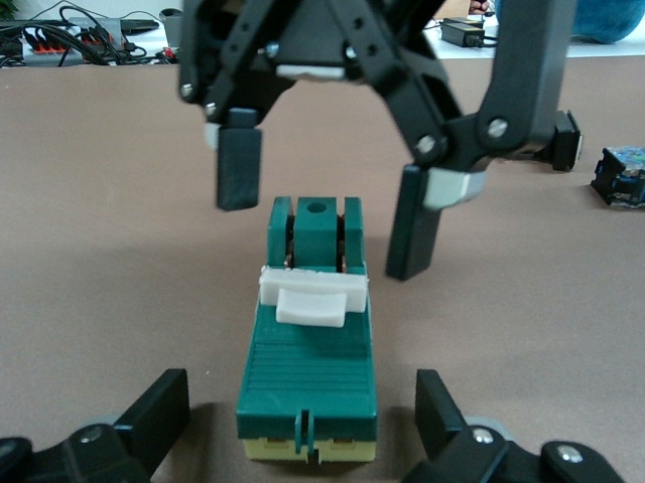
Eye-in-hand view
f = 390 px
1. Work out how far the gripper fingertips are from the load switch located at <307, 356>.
It's 0.040 metres.
